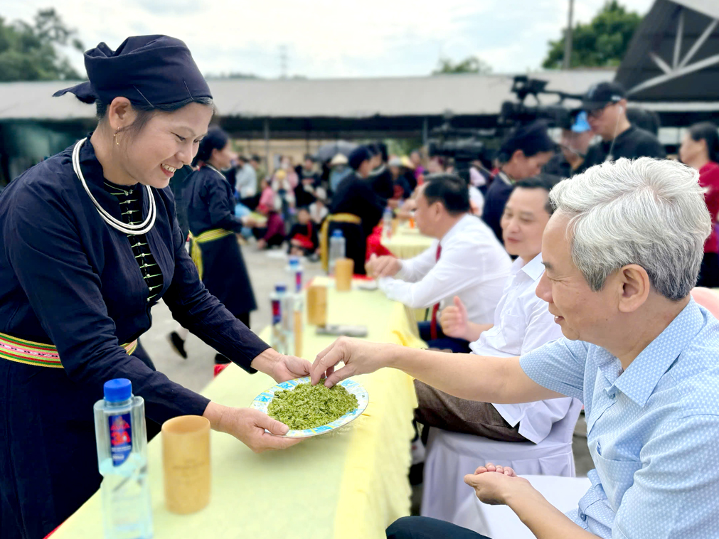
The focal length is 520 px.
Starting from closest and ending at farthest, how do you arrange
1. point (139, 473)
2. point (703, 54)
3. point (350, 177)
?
point (139, 473) < point (350, 177) < point (703, 54)

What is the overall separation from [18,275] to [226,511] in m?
0.68

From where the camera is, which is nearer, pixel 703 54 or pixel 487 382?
pixel 487 382

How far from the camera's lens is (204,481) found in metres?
1.08

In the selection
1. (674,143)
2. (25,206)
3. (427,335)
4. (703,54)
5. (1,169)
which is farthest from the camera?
(1,169)

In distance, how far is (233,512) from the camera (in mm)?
1074

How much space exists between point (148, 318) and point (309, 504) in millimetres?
688

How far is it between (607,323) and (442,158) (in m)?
7.66

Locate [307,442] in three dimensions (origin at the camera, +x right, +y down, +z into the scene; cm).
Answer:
(-14, 46, 137)

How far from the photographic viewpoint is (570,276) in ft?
3.36

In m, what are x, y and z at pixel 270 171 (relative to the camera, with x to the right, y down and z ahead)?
(-3.03, -3.32, 17.89)

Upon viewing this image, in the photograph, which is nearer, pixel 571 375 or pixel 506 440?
pixel 571 375

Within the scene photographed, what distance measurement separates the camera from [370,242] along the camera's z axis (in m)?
5.05

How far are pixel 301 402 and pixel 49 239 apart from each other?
0.72 meters

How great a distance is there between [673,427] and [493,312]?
2.10 metres

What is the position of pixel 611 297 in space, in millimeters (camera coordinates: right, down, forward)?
(473, 53, 977)

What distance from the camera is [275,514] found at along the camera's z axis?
107 cm

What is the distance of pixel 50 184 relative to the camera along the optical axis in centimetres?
117

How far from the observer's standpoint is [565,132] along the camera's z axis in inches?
194

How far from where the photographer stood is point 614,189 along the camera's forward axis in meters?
0.98

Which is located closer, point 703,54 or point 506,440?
point 506,440

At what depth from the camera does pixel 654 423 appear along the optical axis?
940 millimetres

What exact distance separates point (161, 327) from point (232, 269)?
171 cm
